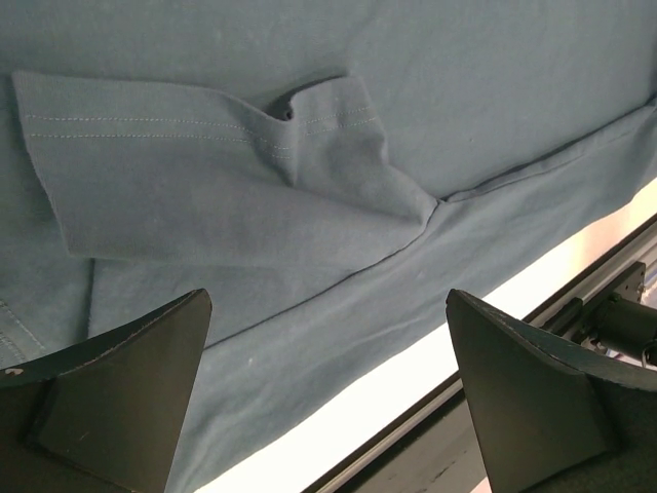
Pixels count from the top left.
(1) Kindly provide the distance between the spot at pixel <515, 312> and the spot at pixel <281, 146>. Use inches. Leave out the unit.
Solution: 11.6
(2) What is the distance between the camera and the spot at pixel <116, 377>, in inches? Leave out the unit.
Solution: 3.5
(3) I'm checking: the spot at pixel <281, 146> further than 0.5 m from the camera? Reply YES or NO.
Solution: NO
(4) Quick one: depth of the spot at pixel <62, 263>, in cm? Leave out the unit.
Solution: 16.4
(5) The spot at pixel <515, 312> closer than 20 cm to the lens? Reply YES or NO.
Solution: NO
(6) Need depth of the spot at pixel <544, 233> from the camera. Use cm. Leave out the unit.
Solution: 34.4
